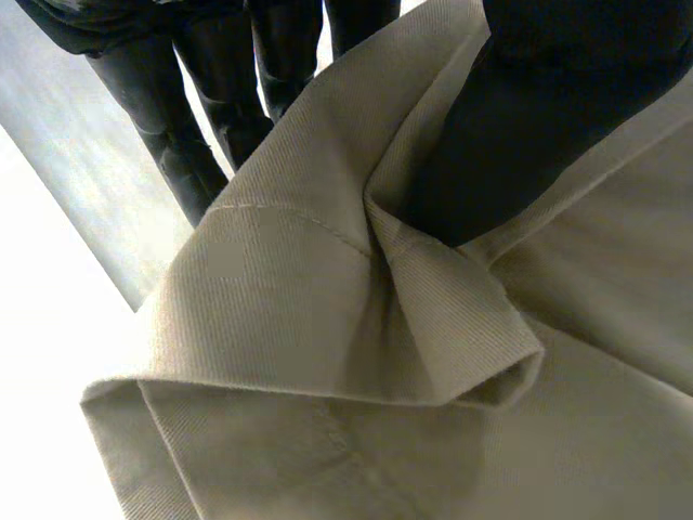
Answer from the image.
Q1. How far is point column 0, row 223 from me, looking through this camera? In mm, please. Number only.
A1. 768

